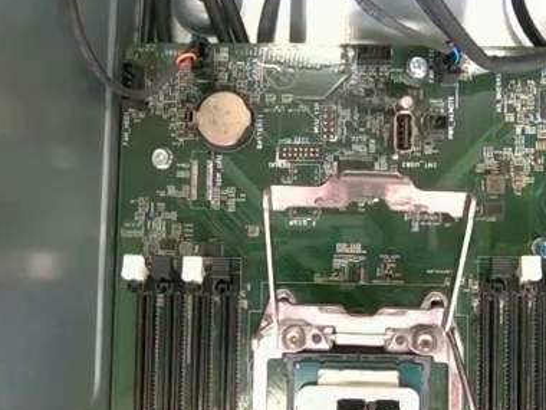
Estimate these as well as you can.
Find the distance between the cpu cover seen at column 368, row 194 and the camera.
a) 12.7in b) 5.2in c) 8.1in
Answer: c)
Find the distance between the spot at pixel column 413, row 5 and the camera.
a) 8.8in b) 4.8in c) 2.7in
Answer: a)
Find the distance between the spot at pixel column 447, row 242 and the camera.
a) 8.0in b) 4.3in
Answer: a)
